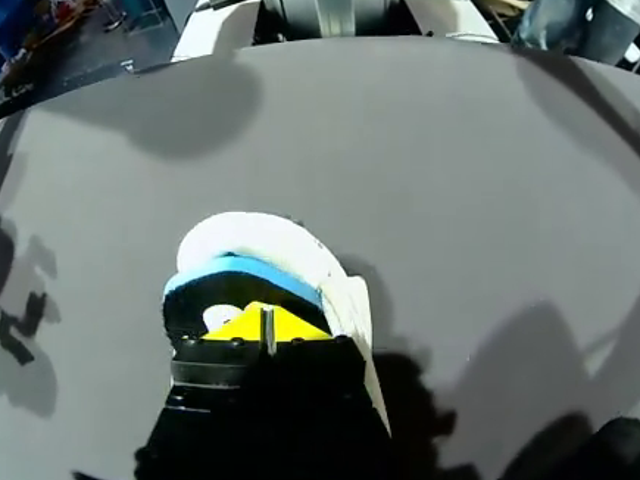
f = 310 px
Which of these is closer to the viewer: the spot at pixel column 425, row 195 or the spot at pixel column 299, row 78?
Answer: The spot at pixel column 425, row 195
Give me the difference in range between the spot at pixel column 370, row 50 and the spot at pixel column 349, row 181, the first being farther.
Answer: 4.4 centimetres
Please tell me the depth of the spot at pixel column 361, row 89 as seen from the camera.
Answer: 25.1 centimetres
